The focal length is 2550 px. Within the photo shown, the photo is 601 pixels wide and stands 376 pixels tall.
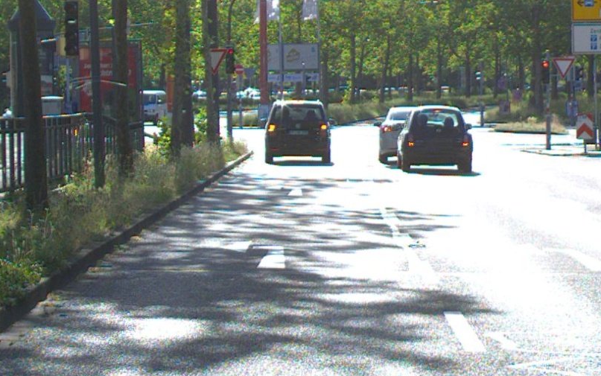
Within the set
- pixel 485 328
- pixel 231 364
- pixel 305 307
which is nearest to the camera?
pixel 231 364

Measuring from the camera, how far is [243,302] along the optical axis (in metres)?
19.4

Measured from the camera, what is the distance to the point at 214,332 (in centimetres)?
1696

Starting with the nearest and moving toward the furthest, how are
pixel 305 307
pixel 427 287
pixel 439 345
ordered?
pixel 439 345
pixel 305 307
pixel 427 287

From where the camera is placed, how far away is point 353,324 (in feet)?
57.9

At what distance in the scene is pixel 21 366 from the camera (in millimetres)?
14840

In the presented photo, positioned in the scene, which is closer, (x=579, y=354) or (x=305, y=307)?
(x=579, y=354)

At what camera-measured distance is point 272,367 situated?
14842 millimetres

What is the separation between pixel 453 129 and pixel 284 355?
143ft

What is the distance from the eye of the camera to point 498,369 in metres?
14.7

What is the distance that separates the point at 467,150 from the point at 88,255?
121 feet

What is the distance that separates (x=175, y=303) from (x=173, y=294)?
0.88 metres

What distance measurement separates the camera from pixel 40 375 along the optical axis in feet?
47.1

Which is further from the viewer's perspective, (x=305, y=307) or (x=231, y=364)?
(x=305, y=307)

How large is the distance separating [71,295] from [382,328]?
118 inches

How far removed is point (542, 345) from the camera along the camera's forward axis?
638 inches

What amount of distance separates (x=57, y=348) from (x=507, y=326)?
3369 millimetres

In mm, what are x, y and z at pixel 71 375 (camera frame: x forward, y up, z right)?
(14336, -1045, -1281)

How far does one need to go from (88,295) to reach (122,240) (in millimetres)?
5533

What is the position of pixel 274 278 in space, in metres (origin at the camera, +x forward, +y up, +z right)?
(22.20, -0.79, -0.22)

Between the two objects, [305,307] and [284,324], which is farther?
[305,307]

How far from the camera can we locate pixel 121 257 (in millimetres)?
23846

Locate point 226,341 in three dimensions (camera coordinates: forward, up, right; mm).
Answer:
(16442, -978, -481)
